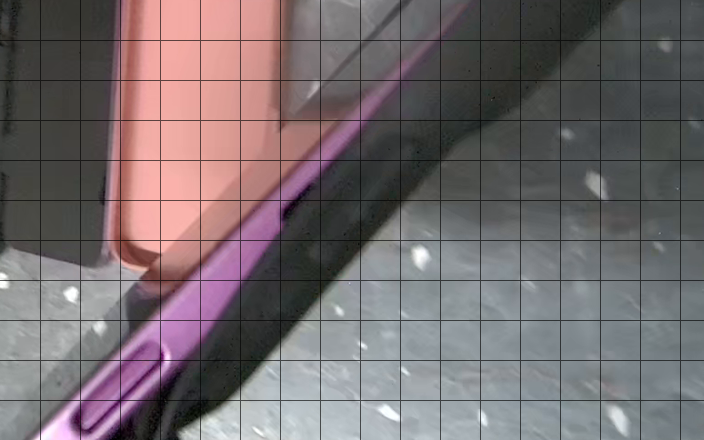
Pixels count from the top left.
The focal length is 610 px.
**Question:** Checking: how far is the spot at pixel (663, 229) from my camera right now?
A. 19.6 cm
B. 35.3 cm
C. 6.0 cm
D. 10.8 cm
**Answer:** A.

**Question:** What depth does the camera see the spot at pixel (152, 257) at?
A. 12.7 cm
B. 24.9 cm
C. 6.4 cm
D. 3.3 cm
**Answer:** B.

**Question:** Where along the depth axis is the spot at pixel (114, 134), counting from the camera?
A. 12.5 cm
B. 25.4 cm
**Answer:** B.

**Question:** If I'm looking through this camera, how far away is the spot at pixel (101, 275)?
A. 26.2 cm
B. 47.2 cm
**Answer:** A.

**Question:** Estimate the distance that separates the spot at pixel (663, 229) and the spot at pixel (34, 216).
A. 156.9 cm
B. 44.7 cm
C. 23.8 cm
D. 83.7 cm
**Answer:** C.

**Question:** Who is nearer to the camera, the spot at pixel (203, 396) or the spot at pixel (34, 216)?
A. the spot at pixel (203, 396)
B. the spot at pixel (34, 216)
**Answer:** A.

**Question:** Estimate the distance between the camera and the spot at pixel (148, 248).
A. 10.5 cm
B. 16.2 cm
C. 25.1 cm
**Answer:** C.

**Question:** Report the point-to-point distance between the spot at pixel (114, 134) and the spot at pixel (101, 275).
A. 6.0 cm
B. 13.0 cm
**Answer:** A.

